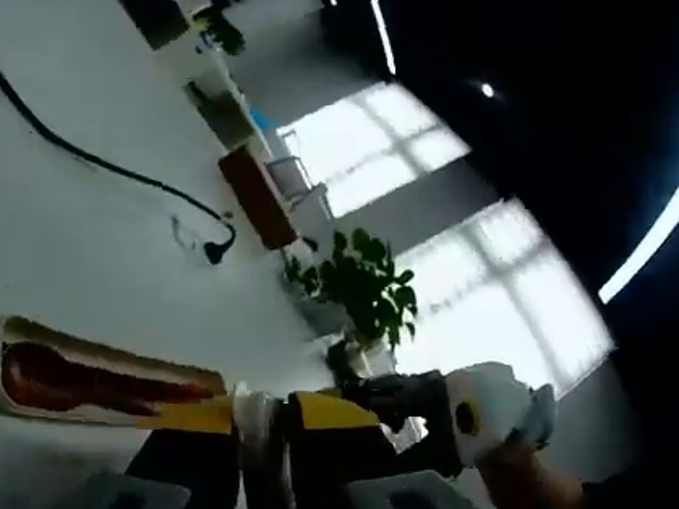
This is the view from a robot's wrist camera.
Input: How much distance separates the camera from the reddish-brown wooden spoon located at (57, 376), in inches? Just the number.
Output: 5.3
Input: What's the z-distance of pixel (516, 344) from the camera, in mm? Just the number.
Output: 2375
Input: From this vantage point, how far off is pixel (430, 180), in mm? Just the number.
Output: 3119
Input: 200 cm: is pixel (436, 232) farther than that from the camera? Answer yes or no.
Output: yes
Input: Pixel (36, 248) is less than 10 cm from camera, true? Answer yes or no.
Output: no
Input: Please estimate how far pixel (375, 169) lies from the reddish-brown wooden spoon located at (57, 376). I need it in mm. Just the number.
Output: 3358
